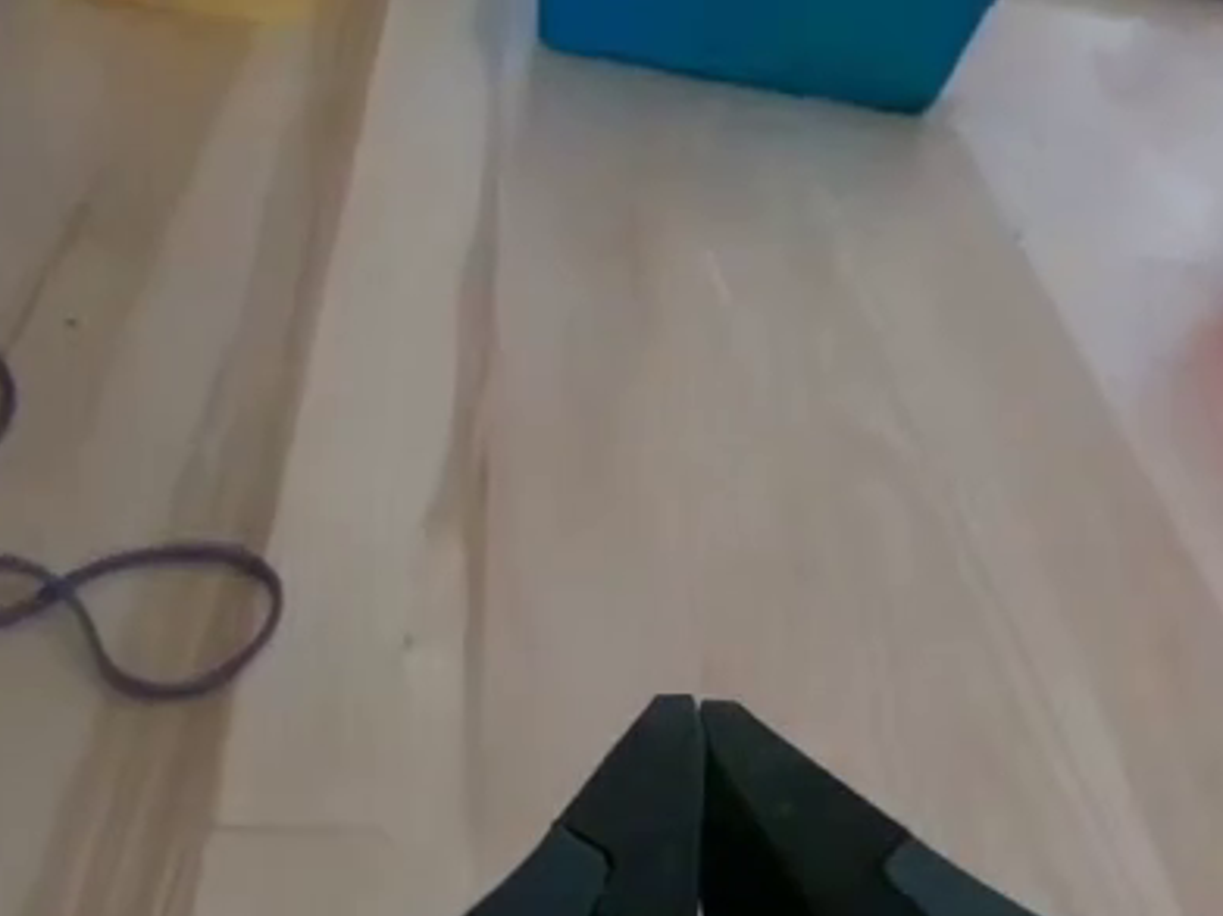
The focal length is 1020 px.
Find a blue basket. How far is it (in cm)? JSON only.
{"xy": [864, 51], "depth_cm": 39.8}
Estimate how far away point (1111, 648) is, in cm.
24.4
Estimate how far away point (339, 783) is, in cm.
18.9
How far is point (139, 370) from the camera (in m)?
0.25
